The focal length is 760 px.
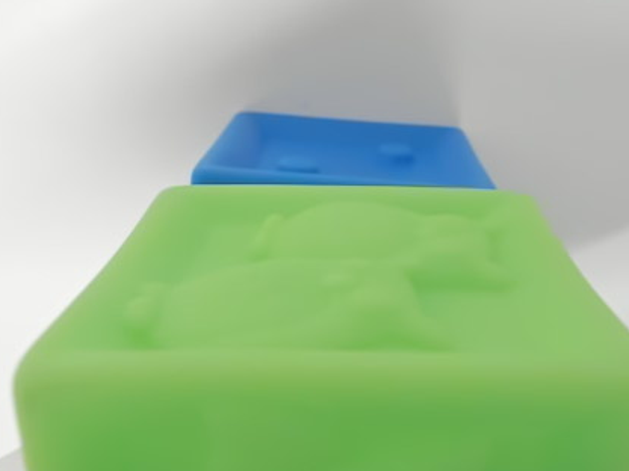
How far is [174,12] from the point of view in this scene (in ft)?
0.56

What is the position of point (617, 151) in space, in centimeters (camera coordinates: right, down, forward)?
(7.2, -2.0, 17.7)

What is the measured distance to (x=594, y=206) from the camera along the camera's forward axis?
18.2 cm

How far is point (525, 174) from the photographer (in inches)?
7.11

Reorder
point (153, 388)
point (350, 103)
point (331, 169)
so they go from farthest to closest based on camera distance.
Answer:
point (350, 103) → point (331, 169) → point (153, 388)

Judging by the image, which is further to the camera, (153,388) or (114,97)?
(114,97)

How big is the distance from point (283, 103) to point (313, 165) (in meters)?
0.03

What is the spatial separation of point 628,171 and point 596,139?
0.037 feet

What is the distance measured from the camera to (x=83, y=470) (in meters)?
0.07

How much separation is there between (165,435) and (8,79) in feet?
0.44

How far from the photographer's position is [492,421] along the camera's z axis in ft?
0.23

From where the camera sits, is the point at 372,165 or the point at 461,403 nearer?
the point at 461,403

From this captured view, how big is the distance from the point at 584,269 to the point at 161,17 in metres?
0.12

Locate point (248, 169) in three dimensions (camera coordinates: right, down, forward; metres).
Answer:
(-0.012, -0.012, 0.142)

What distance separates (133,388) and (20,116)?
0.13m

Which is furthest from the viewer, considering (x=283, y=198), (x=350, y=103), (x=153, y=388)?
(x=350, y=103)

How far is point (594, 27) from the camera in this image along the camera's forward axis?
0.550ft

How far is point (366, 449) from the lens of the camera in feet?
0.23

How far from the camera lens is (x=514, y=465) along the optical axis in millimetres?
71

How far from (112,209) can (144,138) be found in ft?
0.07

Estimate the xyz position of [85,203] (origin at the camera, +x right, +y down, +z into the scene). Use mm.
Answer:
(-55, -8, 189)

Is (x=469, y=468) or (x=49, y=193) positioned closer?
(x=469, y=468)

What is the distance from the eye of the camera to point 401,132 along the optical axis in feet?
0.57
